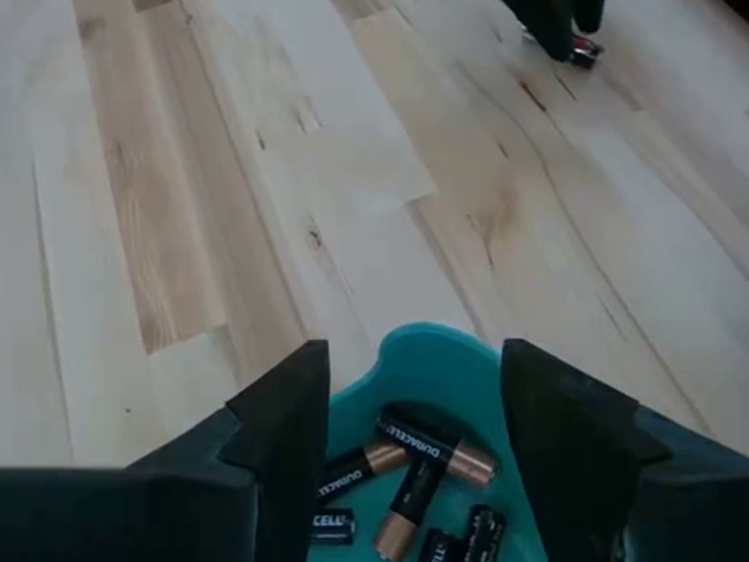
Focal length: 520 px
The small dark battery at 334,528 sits 13cm from the gripper's fingertips.
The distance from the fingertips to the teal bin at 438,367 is 8cm.
